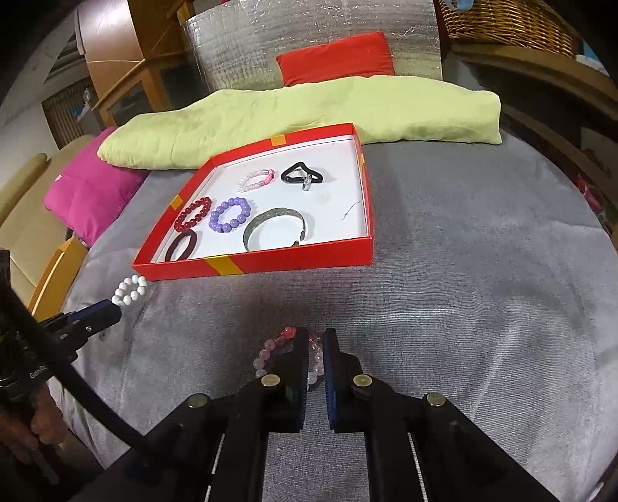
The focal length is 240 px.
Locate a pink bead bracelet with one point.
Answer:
[266,354]

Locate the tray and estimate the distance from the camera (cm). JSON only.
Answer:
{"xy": [270, 265], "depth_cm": 19.3}

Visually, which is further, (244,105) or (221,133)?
(244,105)

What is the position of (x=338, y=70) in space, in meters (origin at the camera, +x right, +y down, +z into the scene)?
(0.086, -0.687, 0.589)

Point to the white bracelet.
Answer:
(129, 290)

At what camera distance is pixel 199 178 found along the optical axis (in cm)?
35.1

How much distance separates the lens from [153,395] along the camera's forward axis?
14.6cm

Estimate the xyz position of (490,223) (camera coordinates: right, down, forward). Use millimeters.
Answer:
(179, -49, 188)

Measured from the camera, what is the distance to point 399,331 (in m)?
0.14

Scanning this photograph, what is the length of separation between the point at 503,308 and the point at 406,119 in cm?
31.7

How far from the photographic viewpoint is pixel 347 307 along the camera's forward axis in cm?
16.5

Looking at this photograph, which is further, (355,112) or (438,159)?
(355,112)

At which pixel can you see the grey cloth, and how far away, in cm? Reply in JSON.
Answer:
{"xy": [483, 270], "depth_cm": 15.7}

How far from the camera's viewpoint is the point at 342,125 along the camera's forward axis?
0.32 meters

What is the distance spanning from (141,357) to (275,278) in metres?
0.15

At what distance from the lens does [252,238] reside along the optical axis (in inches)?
9.03

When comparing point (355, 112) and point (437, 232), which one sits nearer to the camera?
point (437, 232)

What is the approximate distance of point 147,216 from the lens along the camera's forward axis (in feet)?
1.18

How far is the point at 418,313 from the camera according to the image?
0.15 m

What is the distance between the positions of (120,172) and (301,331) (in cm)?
63.3

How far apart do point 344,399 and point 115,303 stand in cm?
22.2
